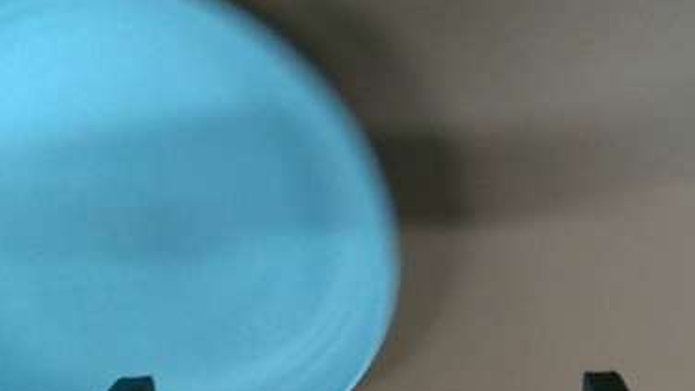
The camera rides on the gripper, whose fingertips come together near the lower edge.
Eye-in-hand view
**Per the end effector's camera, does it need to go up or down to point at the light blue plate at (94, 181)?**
Camera frame says up.

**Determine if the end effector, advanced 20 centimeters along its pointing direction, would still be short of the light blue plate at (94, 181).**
no

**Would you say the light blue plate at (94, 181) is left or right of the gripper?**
For the light blue plate at (94, 181), it's left.

